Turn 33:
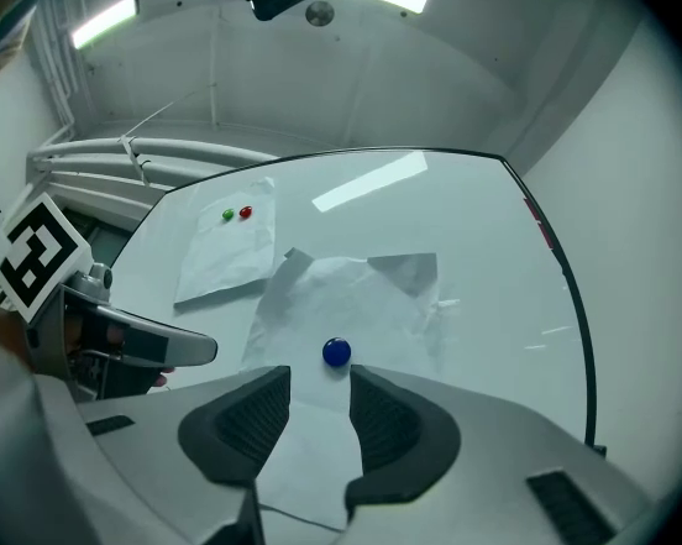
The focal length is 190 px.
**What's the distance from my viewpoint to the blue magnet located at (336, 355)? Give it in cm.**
Around 17.8 centimetres

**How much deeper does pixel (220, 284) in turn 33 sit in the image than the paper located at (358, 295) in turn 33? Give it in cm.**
Around 3.4 centimetres

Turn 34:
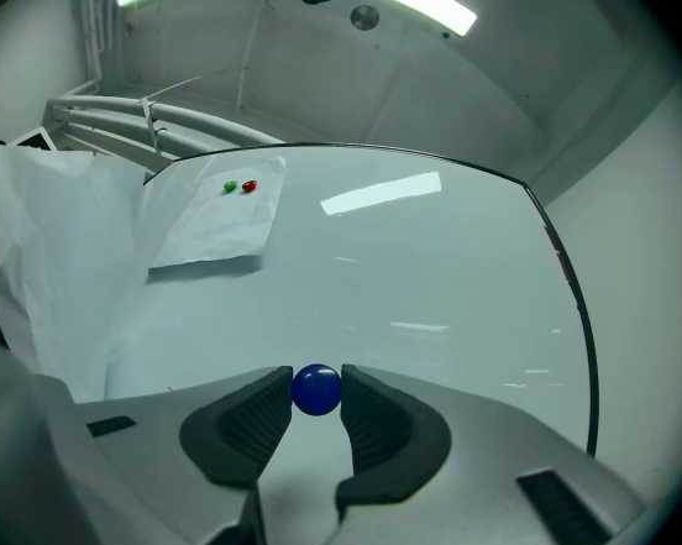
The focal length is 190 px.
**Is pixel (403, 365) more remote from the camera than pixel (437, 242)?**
Nope

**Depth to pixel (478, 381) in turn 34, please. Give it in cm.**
Around 12.8 centimetres

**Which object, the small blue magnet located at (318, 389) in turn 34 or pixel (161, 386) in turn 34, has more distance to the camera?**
Pixel (161, 386) in turn 34

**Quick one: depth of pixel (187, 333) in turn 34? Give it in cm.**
Around 15.3 centimetres

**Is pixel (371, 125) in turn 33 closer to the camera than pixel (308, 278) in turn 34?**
Nope

